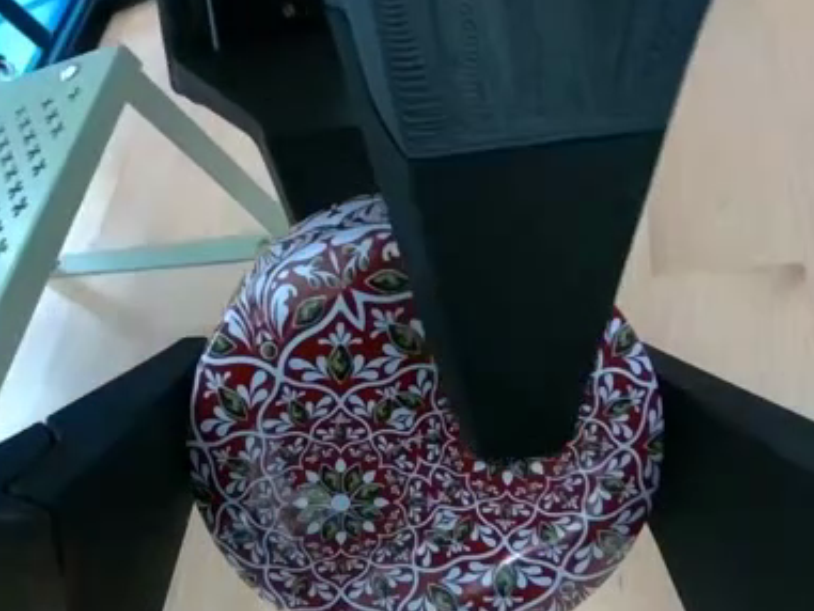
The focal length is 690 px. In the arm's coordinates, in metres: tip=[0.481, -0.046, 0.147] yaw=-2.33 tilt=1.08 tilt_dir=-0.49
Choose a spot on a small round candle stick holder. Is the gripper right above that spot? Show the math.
Small round candle stick holder: at (362, 458)
Going straight down, the gripper lands at: (409, 370)
Gap right in the image: about -0.001 m
Gap up in the image: about -0.019 m
Image right, in the arm's axes = (cos(yaw), sin(yaw)) = (cos(-2.33), sin(-2.33)) = (-0.688, -0.725)
Image up, in the arm's axes = (-sin(yaw), cos(yaw)) = (0.725, -0.688)
Move = gap right * image right + gap up * image up = -0.001 * (-0.688, -0.725) + (-0.019) * (0.725, -0.688) = (-0.013, 0.014) m
Target = tip + move = (0.481, -0.046) + (-0.013, 0.014) = (0.468, -0.032) m
Length of the move = sqrt((-0.013)^2 + 0.014^2) = 0.019 m
Lined up (within 0.02 m)? 0.019 < 0.02, so yes
